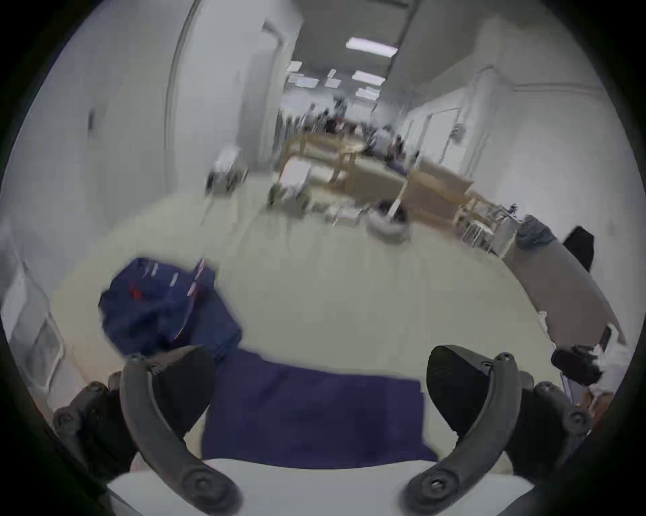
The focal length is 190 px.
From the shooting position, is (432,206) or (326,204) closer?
(326,204)

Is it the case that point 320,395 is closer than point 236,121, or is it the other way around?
point 320,395

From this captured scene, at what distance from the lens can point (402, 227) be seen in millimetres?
685

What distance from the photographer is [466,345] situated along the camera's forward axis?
379 mm

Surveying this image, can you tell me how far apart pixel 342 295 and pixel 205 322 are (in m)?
0.301

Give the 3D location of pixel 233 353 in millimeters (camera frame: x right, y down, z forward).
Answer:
(-152, 161, 275)

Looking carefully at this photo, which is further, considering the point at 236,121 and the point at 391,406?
the point at 236,121

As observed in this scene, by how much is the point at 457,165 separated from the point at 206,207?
4341 millimetres

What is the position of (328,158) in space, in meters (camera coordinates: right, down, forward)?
(0.056, -1.032, 1.789)

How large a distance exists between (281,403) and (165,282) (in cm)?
28.6

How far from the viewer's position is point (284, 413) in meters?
0.220

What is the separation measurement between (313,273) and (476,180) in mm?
3986

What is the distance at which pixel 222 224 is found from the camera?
0.562 meters

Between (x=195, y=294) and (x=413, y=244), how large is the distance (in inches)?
29.88

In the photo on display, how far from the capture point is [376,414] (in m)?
0.242

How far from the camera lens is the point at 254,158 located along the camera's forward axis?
269.5 cm

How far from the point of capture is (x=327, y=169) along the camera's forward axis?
5.201 feet

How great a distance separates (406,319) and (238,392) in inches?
15.15

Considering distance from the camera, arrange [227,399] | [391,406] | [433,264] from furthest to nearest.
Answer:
1. [433,264]
2. [391,406]
3. [227,399]

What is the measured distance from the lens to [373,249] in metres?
0.634

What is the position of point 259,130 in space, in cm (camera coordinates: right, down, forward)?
(-98.6, -200.0, 245.7)

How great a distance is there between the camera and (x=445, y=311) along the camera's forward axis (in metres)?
0.465

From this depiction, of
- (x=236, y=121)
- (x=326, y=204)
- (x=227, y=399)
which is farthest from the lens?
(x=236, y=121)
